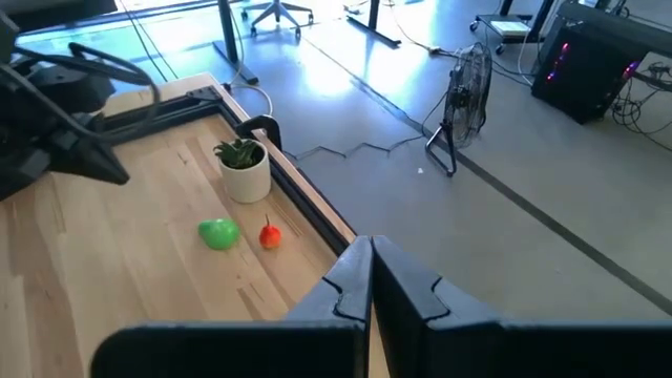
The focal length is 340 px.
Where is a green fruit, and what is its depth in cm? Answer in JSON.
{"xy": [217, 230], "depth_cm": 49.0}
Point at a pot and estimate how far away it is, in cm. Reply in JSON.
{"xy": [246, 182], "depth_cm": 51.9}
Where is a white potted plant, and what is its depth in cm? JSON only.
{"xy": [242, 153], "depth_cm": 51.8}
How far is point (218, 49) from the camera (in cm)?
282.1
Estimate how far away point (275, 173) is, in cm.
58.8
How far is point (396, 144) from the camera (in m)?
2.089
